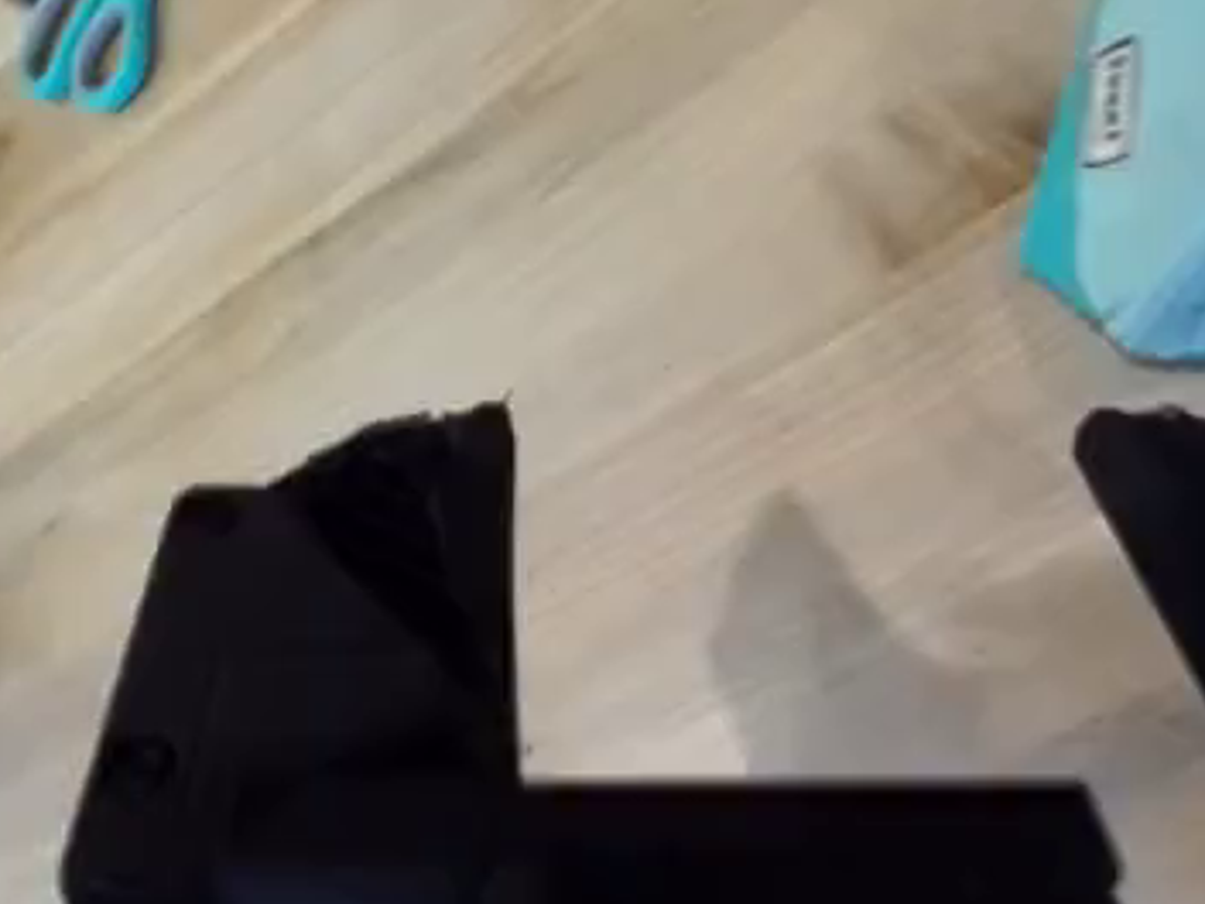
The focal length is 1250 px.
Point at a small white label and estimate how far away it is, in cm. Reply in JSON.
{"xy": [1117, 70], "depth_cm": 32.0}
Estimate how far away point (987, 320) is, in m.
0.37
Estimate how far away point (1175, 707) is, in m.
0.33
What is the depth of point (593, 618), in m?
0.40
